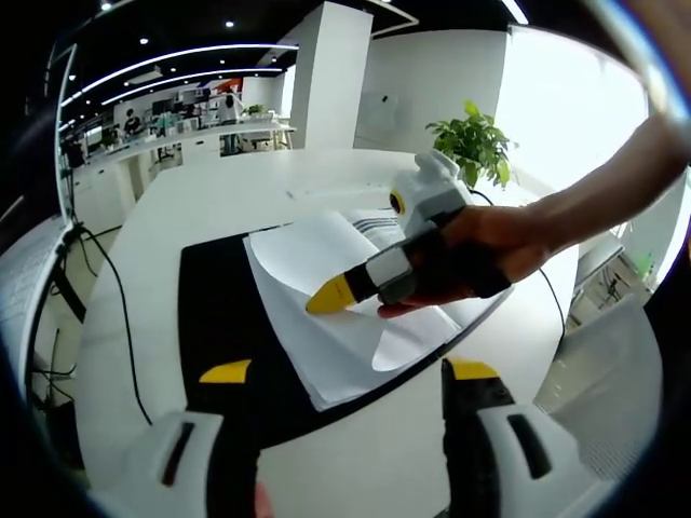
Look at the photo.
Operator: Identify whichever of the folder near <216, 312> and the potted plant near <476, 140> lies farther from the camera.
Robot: the potted plant
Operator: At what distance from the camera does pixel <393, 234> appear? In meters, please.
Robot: approximately 0.392 m
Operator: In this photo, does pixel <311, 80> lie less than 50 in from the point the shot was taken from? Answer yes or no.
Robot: no
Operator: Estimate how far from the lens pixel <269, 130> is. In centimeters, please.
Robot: approximately 203.8 cm
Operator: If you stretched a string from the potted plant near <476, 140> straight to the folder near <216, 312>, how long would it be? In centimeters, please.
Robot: approximately 95.6 cm
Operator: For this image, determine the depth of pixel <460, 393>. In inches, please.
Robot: approximately 2.8 in
